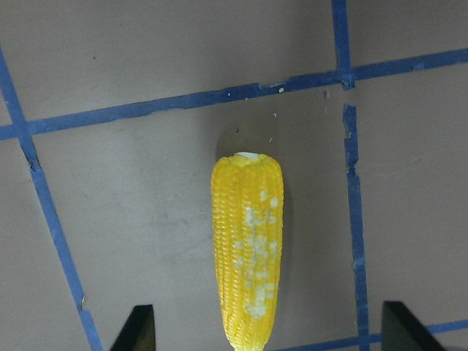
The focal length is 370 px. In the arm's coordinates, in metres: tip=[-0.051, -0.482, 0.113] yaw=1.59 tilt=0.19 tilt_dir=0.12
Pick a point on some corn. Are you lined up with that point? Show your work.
Corn: at (248, 250)
Going straight down, the gripper lands at: (253, 235)
Gap right in the picture ≈ -0.004 m
Gap up in the picture ≈ -0.010 m
Picture right, in the arm's axes = (cos(yaw), sin(yaw)) = (cos(1.59), sin(1.59)) = (-0.019, 1.000)
Picture up, in the arm's axes = (-sin(yaw), cos(yaw)) = (-1.000, -0.019)
Move = gap right × picture right + gap up × picture up = -0.004 × (-0.019, 1.000) + (-0.010) × (-1.000, -0.019) = (0.010, -0.004) m
New position = tip + move = (-0.051, -0.482) + (0.010, -0.004) = (-0.041, -0.486) m
Distance to move = √(0.010² + (-0.004)²) = 0.011 m
Lined up (within 0.02 m)? 0.011 < 0.02, so yes
